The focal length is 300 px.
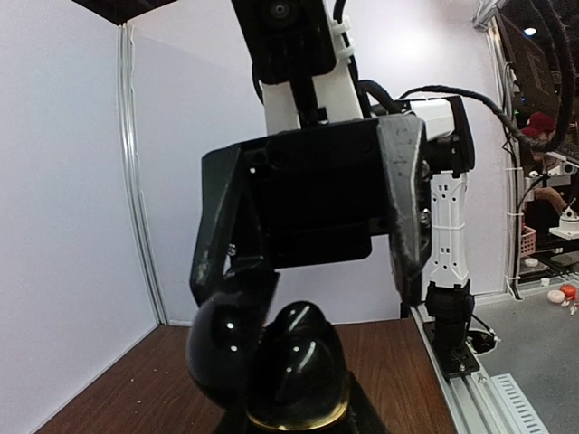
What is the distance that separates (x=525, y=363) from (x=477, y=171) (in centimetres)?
45.2

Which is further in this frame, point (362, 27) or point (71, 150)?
point (362, 27)

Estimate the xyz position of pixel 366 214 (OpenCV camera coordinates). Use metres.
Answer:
(0.034, -0.006, 0.147)

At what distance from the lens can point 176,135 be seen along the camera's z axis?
2.496 feet

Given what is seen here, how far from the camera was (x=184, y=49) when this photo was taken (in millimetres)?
715

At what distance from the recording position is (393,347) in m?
0.570

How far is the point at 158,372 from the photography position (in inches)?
22.06

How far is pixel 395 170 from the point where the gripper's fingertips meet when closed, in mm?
79

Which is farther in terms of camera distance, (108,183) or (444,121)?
(108,183)

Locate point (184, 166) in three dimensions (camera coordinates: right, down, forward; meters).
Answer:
(-0.305, -0.160, 0.772)

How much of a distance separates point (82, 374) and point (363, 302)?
27.91 inches

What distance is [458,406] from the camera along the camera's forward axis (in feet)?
1.200

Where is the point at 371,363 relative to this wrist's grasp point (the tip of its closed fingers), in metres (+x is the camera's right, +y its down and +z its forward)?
(0.140, 0.209, 0.437)

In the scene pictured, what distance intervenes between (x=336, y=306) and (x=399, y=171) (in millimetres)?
711

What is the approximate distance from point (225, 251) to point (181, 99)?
787 millimetres

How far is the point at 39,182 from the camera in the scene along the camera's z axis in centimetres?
47.8

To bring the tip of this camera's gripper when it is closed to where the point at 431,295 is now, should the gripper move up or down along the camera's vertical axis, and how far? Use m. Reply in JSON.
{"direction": "down", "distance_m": 0.068}

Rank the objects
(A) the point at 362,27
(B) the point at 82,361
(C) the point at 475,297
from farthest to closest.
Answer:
1. (C) the point at 475,297
2. (A) the point at 362,27
3. (B) the point at 82,361

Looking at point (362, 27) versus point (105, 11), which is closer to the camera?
point (362, 27)

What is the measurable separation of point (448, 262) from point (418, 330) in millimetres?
232

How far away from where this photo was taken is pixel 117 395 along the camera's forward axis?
472 mm

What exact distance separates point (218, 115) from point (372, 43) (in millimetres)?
426

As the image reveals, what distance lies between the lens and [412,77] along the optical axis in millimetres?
631

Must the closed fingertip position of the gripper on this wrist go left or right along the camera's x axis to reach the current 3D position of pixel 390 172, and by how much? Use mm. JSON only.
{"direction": "right", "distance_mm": 30}

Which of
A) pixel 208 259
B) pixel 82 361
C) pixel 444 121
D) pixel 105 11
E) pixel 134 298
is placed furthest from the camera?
pixel 105 11

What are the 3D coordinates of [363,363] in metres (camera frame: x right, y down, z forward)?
(0.127, 0.263, 0.540)

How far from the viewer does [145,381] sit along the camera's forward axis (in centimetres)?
53.0
